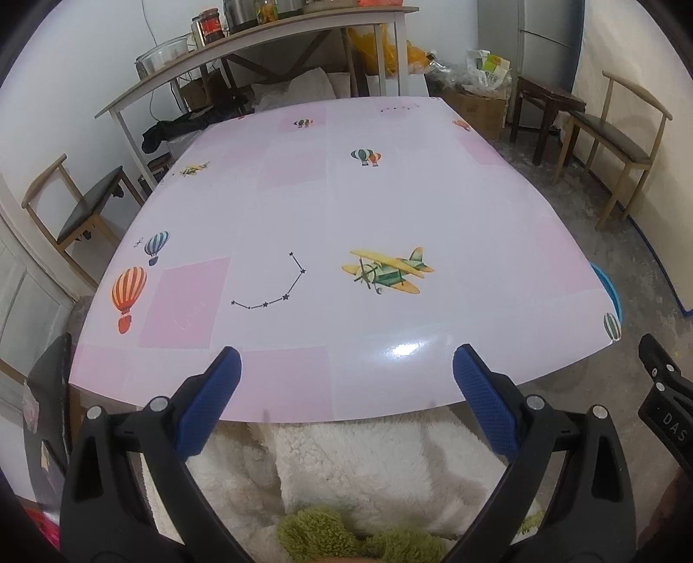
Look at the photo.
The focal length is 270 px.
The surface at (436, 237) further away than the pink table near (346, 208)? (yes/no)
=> No.
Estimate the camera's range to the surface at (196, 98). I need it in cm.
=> 115.4 cm.
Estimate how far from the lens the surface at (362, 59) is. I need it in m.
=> 1.259 m.
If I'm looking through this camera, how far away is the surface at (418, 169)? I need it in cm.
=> 30.1 cm.
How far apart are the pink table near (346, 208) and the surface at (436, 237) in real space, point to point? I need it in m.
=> 0.097 m.
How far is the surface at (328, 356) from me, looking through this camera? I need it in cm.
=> 17.5 cm.
